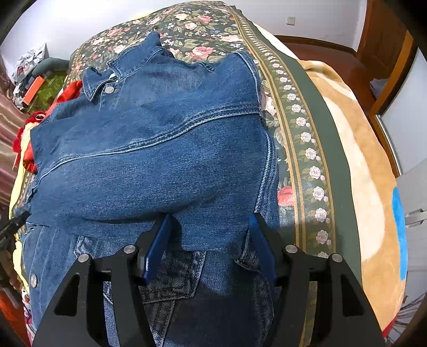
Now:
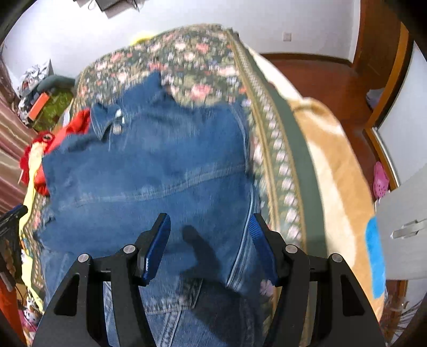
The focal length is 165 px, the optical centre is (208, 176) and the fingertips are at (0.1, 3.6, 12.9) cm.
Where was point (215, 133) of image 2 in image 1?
[220, 80]
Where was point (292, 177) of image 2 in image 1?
[312, 132]
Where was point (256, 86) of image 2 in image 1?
[262, 50]
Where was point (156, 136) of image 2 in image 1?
[152, 91]
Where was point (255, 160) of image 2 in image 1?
[267, 111]
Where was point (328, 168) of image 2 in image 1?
[348, 128]
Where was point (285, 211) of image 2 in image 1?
[308, 169]
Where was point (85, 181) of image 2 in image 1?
[70, 142]
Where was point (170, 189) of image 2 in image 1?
[165, 135]
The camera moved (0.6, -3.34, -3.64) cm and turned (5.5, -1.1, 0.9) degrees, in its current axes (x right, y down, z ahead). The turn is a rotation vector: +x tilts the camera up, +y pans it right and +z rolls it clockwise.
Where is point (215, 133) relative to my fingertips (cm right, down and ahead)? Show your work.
In image 1: (220, 80)
Lens distortion: too large to triangulate
Depth: about 20.5 cm
Right of the camera: about 0.9 cm
Down from the camera: about -5.5 cm
From the fingertips = (right, down, depth) - fingertips = (0.9, -5.5, 20.5) - (0.1, 3.6, 12.9) = (0.8, -9.1, 7.6) cm
Is that point where the fingertips would close? no
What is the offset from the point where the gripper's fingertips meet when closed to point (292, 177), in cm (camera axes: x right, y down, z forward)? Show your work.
In image 1: (312, 132)
Lens distortion: too large to triangulate
Depth: about 16.5 cm
Right of the camera: about 9.3 cm
Down from the camera: about 0.1 cm
From the fingertips = (right, down, depth) - fingertips = (9.3, 0.1, 16.5) - (0.1, 3.6, 12.9) = (9.2, -3.5, 3.6) cm
Is that point where the fingertips would close? no
